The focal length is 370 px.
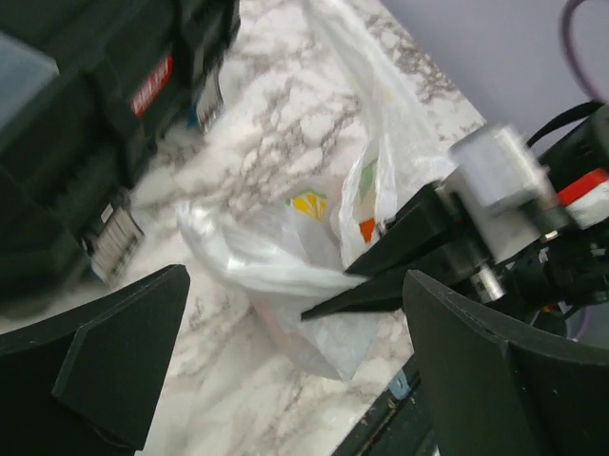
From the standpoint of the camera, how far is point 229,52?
0.57m

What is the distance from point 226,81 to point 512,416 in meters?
0.56

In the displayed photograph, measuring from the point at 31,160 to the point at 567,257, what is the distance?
0.38m

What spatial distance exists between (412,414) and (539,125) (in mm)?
620

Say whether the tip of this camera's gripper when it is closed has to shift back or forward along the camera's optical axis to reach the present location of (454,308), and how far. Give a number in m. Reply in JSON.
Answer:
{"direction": "back", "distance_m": 0.049}

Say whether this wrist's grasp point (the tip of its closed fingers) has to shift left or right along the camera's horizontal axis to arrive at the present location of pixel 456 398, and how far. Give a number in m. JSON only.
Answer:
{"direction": "right", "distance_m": 0.045}

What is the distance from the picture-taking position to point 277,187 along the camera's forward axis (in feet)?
1.64

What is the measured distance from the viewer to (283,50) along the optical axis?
24.27 inches

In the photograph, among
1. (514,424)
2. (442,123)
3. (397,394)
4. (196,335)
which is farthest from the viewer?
(442,123)

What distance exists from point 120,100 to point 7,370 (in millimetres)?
255

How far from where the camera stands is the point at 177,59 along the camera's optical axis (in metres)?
0.34

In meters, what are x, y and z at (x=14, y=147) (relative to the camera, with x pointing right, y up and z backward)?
(-0.158, 0.046, -0.199)

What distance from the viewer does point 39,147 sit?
0.21 meters

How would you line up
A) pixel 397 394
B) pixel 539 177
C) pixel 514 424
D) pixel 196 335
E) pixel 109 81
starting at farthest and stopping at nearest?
pixel 397 394 > pixel 196 335 > pixel 109 81 > pixel 539 177 > pixel 514 424

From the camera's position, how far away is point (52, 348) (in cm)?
7.1

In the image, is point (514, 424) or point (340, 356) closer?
point (514, 424)

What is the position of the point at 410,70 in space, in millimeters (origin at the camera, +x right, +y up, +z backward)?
(207, 323, -739)

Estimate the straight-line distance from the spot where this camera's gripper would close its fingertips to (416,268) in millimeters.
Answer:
107

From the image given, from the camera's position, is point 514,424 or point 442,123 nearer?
point 514,424

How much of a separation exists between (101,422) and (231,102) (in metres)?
0.50

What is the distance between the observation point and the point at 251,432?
36.8 cm

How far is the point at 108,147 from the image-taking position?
0.919 feet

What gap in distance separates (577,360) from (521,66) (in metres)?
0.82

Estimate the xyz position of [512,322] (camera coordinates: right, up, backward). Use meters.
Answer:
(0.051, -0.022, -0.091)

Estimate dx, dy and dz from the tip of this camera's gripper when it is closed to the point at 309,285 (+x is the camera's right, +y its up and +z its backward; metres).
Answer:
(0.008, -0.012, -0.070)

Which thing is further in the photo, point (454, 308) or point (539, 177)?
point (539, 177)

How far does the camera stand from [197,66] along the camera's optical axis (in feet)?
1.19
